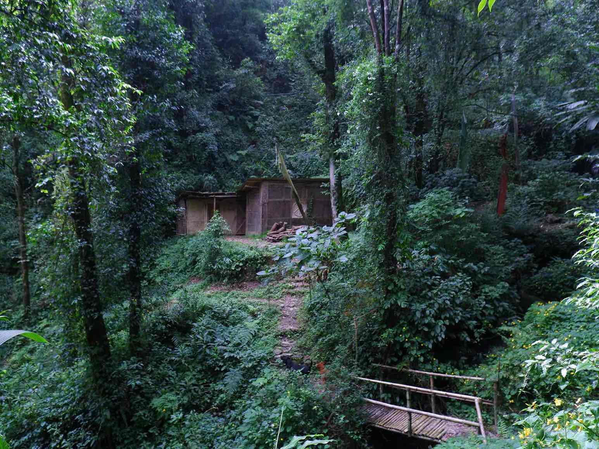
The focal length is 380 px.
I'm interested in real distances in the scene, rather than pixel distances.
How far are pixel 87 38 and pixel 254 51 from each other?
2284 centimetres

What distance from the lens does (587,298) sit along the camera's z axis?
3.88 metres

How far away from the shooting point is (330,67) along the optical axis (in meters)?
13.5

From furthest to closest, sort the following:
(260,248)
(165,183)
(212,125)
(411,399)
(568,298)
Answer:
(212,125), (260,248), (165,183), (411,399), (568,298)

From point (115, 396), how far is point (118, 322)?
1614 mm

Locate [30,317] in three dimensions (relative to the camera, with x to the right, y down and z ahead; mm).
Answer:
(-8472, 2946, 11836)

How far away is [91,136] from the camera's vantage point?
652 centimetres

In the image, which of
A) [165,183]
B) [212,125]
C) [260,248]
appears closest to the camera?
[165,183]

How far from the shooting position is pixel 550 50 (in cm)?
1107

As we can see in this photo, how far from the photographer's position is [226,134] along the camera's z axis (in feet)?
76.6

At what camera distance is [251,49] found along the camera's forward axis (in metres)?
27.5

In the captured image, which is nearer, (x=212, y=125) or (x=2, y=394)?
(x=2, y=394)

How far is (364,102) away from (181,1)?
17.5m

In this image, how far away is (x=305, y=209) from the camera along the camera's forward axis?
729 inches

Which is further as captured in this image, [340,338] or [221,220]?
[221,220]

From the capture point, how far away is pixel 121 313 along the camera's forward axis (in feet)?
26.6

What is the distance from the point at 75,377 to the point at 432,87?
11710 mm

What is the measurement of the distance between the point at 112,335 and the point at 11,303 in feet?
24.8

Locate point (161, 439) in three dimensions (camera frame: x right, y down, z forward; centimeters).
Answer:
(-242, 377, 657)

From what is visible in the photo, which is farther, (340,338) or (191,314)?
(191,314)

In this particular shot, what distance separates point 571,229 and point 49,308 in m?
12.7

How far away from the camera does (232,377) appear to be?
7520mm

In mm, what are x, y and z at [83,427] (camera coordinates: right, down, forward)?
(-3933, 3694, 6824)
